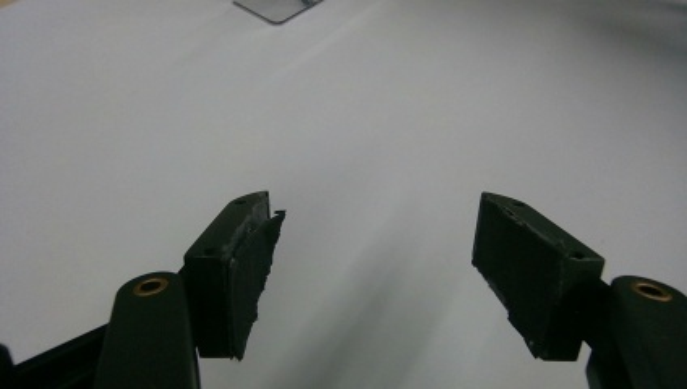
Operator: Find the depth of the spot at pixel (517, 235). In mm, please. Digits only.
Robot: 83
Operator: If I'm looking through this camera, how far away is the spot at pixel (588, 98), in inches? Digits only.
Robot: 10.0
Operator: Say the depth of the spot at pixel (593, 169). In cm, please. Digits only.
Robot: 21.8
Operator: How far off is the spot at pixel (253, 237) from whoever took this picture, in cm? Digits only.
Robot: 8.4
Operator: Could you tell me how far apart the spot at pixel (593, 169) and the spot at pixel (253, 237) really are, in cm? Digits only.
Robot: 22.4
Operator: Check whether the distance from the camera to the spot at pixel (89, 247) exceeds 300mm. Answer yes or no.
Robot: no
